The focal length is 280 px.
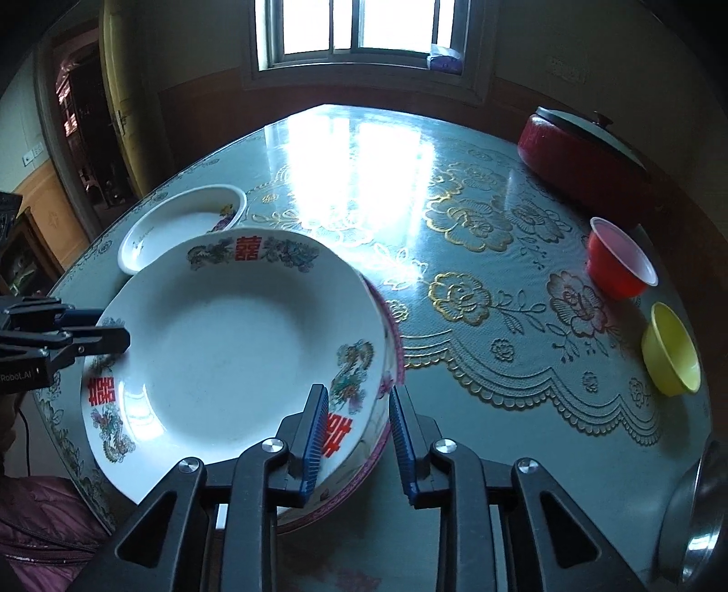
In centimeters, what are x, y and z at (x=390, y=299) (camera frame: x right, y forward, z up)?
(2.5, 21.9, 1.4)

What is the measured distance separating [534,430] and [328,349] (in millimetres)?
151

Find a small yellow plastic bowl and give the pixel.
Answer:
(671,350)

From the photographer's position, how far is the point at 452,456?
71 mm

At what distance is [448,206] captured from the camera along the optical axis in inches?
12.18

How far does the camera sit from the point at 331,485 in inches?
3.69

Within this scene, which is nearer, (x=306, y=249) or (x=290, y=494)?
(x=290, y=494)

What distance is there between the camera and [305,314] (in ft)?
0.57

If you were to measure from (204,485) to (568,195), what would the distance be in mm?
595

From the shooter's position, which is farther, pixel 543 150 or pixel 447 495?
pixel 543 150

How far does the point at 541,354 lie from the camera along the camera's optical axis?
19.0cm

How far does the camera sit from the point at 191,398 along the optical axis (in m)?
0.15

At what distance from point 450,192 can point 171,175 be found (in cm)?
255.9

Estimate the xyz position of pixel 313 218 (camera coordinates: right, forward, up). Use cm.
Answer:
(-4.8, 28.4, 10.5)

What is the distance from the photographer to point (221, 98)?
1266mm

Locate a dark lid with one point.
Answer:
(588,129)

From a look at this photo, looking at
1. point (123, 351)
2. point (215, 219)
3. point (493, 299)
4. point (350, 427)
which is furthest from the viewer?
point (215, 219)

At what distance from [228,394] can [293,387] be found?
4.1 cm

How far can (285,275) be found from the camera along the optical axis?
18.4 centimetres
